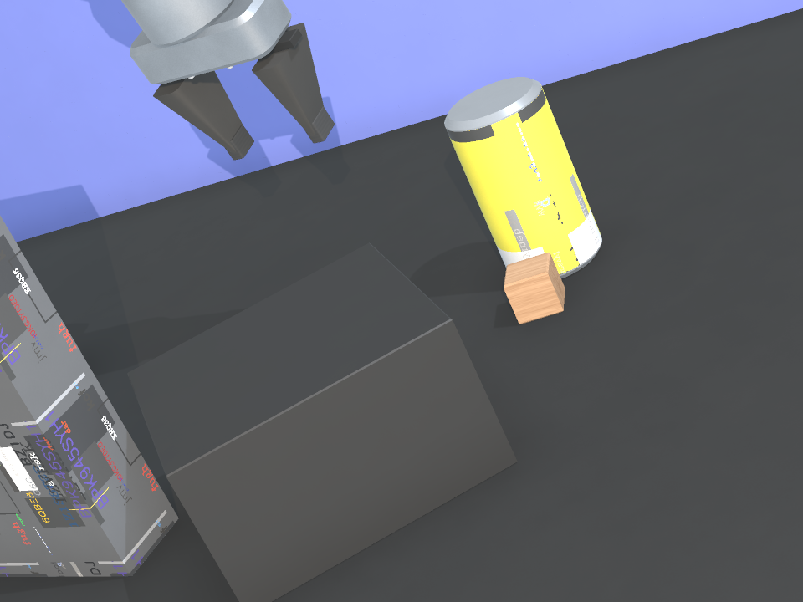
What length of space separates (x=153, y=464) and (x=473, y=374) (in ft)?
0.957

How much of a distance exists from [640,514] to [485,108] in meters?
0.315

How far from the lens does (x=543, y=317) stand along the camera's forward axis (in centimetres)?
91.0

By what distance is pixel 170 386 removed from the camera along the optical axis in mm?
812

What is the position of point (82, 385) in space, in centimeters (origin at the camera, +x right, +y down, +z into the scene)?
(-18.1, 4.8, 82.6)

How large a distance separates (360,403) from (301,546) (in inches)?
3.24

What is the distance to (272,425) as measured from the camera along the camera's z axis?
0.729 meters

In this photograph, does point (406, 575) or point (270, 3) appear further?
point (270, 3)

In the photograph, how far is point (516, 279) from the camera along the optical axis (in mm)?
903

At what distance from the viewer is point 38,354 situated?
80.2 cm

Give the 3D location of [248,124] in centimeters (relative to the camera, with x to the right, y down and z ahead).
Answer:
(-14.6, -16.8, 139.2)

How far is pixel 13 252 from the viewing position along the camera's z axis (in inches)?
31.35

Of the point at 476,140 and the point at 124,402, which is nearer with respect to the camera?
the point at 476,140

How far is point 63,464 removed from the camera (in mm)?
808

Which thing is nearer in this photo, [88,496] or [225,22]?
[88,496]

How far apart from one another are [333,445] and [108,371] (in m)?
0.430

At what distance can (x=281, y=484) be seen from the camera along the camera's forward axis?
0.740 metres
